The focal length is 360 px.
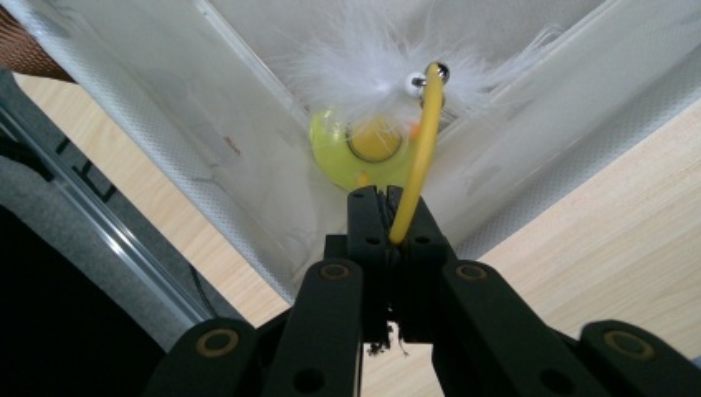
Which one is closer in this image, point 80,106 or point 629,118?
point 629,118

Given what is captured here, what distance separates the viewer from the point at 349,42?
27.9 cm

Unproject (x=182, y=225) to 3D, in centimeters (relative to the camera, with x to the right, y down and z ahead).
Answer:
(-16.4, 2.6, 35.1)

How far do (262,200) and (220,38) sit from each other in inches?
7.38

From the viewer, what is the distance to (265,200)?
0.159 m

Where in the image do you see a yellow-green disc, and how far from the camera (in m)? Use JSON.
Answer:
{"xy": [338, 157], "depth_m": 0.267}

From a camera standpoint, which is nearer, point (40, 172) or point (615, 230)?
point (615, 230)

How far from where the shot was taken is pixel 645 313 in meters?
0.308

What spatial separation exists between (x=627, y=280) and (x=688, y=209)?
7.2 centimetres

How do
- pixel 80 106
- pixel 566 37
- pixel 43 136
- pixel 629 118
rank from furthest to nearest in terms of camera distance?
pixel 43 136 → pixel 80 106 → pixel 566 37 → pixel 629 118

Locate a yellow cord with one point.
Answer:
[422, 134]

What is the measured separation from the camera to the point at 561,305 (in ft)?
1.039

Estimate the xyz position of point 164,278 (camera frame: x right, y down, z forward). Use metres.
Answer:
(-0.597, 0.256, 1.145)

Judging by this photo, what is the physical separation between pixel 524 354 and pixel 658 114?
79 mm

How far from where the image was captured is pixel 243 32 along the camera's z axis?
289 mm

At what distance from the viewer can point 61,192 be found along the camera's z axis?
110.6 cm

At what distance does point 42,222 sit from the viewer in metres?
1.138

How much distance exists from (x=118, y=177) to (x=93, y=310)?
2.879 feet

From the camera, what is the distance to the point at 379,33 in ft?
0.900
